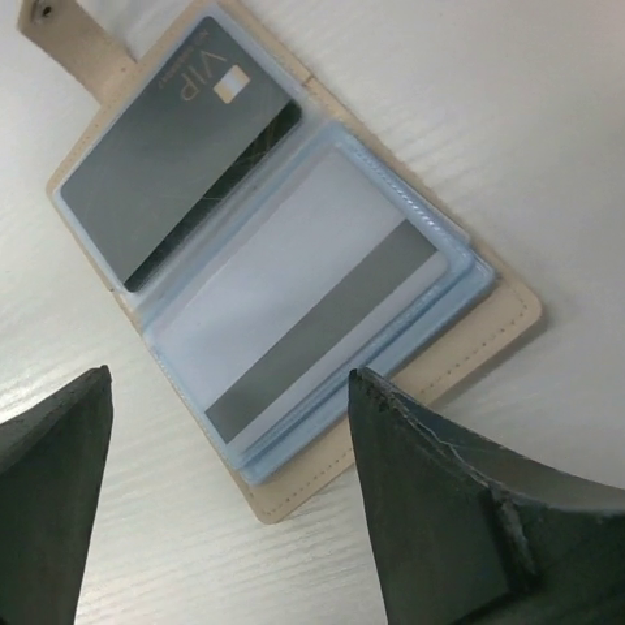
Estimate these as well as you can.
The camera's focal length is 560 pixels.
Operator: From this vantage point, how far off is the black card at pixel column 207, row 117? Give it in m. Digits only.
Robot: 0.19
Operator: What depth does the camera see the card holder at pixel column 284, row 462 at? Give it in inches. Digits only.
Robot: 7
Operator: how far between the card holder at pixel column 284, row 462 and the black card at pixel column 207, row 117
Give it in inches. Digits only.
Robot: 5
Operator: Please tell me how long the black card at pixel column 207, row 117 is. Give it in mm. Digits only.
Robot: 85
